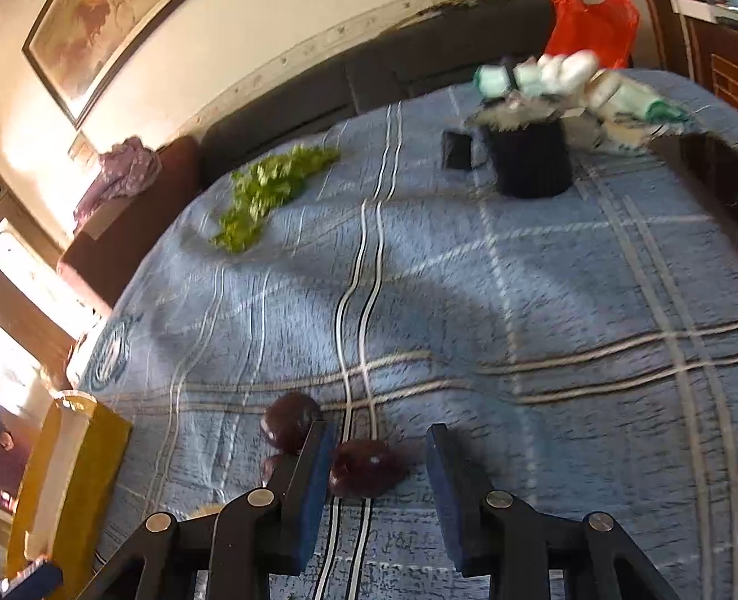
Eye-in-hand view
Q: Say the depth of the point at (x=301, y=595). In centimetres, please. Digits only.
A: 10.0
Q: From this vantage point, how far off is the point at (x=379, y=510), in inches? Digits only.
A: 4.6
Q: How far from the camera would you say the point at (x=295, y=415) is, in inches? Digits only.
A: 5.6
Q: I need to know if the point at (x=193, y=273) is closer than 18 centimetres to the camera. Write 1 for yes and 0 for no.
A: 0
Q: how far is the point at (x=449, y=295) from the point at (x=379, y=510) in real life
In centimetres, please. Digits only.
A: 10.6
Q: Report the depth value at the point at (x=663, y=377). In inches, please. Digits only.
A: 3.6
